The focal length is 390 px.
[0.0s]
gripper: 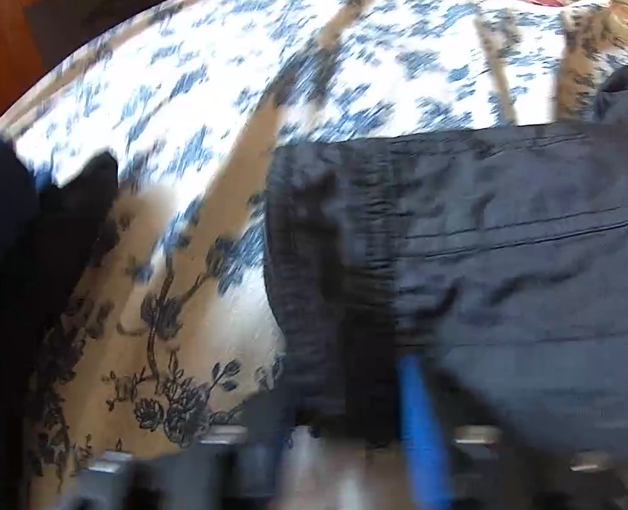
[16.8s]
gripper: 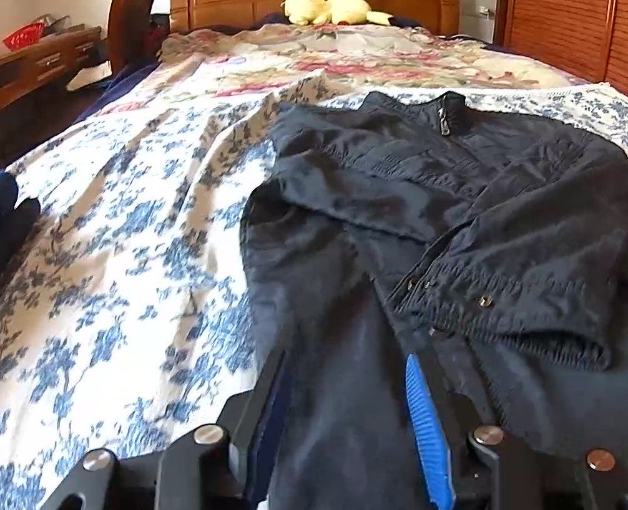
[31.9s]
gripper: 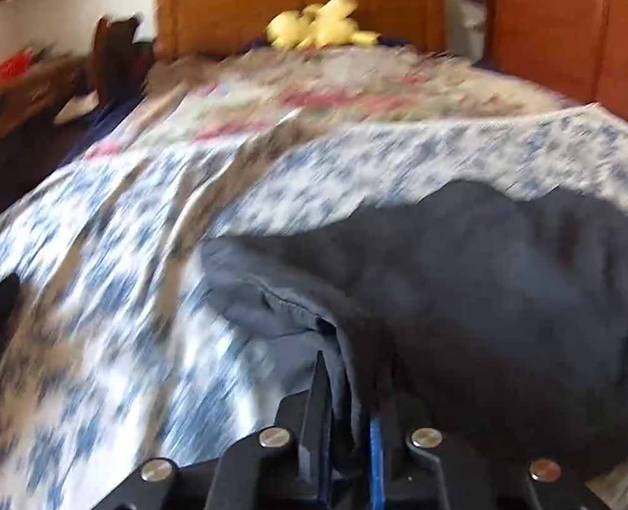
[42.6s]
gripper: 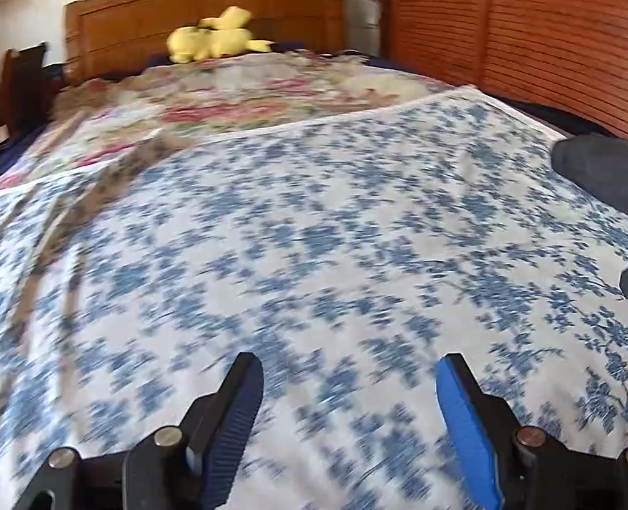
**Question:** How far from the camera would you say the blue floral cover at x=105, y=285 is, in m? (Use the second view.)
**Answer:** 0.272

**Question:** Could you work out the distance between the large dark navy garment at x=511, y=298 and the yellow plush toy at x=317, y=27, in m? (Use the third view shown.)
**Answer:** 1.599

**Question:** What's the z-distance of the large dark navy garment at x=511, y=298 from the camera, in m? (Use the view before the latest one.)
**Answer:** 0.267

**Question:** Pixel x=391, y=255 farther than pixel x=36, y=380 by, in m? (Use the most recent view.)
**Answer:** 0.142

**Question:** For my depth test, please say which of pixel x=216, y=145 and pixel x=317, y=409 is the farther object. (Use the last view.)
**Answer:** pixel x=216, y=145

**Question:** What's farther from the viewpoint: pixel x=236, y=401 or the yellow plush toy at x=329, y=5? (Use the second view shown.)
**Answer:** yellow plush toy at x=329, y=5

